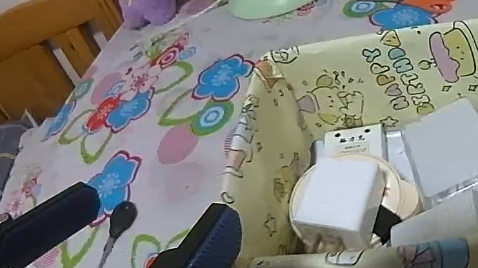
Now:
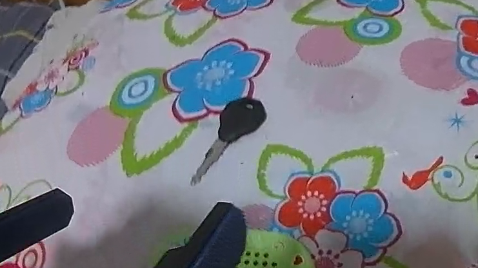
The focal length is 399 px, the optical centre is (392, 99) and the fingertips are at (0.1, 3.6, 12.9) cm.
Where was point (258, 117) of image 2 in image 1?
[132, 215]
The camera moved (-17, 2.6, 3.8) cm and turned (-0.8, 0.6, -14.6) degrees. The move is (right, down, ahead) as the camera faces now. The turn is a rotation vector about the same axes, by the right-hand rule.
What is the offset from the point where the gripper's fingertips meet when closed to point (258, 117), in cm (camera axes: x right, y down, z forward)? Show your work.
In image 1: (132, 215)
Lens distortion: too large to triangulate
Estimated depth ≈ 25.2 cm
Right of the camera ≈ -8.8 cm
Down from the camera ≈ 1.2 cm
Offset = (right, down, depth) - fingertips = (-8.8, 1.2, 25.2) - (0.1, 3.6, 12.9) = (-8.9, -2.4, 12.3) cm
If I closed now, would that point be between the fingertips? no
